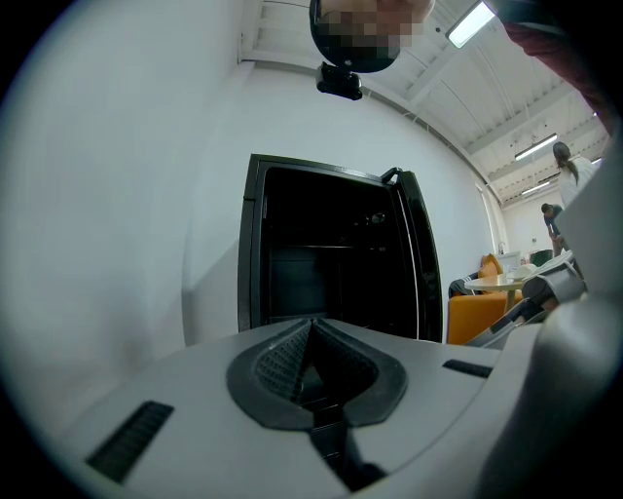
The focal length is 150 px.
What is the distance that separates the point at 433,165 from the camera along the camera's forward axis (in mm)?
1118

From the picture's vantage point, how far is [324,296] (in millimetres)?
597

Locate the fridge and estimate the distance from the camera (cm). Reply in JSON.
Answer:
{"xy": [331, 254], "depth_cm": 64.0}

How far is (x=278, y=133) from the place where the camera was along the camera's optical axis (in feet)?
2.25

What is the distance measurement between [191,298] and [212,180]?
0.50 meters

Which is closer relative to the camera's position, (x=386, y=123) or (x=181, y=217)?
(x=181, y=217)

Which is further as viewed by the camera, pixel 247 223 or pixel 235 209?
pixel 235 209

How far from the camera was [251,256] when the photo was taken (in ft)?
0.79

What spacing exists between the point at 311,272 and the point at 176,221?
0.60 m

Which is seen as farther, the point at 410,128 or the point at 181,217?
the point at 410,128

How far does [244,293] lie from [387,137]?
143.7 centimetres

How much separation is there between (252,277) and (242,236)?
0.07m

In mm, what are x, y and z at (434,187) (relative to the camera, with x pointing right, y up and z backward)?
(1092, 539, -1029)

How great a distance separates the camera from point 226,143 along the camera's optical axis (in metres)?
0.60

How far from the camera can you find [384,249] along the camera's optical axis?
0.40m

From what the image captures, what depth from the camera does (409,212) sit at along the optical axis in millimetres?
328

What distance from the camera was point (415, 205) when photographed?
322 millimetres

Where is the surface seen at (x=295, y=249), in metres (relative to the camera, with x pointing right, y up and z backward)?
(-0.068, -0.008, -0.604)
